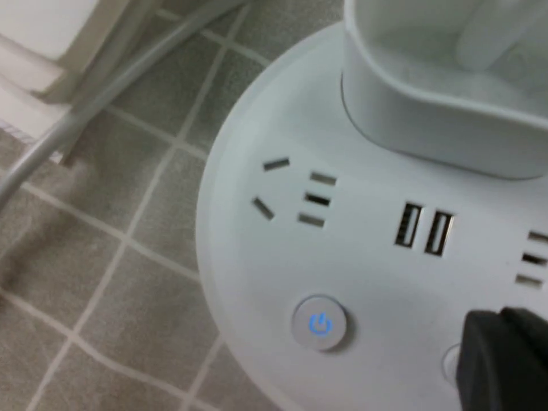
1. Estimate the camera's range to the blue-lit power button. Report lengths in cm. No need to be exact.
15 cm
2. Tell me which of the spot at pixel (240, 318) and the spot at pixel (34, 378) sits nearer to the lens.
the spot at pixel (240, 318)
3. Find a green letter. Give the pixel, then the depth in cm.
not in this picture
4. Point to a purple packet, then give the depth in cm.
not in this picture
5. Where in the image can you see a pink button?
no pink button visible
